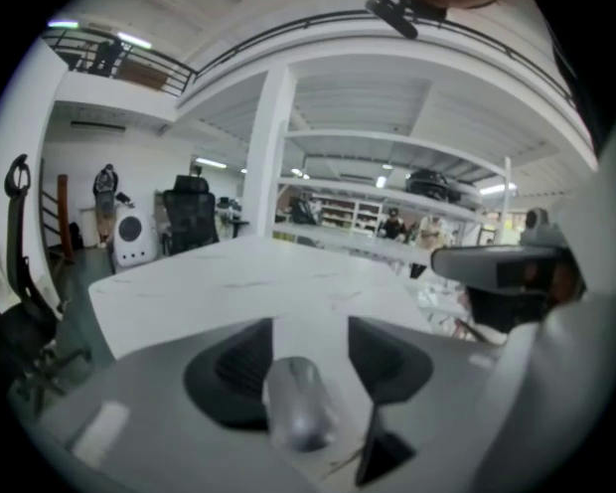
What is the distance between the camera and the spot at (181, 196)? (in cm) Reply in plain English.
From the viewpoint of this photo, the spot at (181, 196) is 106.2 centimetres away.
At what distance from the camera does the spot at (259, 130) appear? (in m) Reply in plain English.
The camera sees the spot at (259, 130) at a depth of 1.090 metres.
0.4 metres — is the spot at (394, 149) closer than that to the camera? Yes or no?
no
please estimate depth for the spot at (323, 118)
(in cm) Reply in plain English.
Relative to the camera, the spot at (323, 118) sits at a depth of 217.1 centimetres.
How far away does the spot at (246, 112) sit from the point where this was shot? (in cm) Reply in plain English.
The spot at (246, 112) has a depth from the camera of 208.9 centimetres.
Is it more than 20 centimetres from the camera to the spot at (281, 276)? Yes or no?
yes
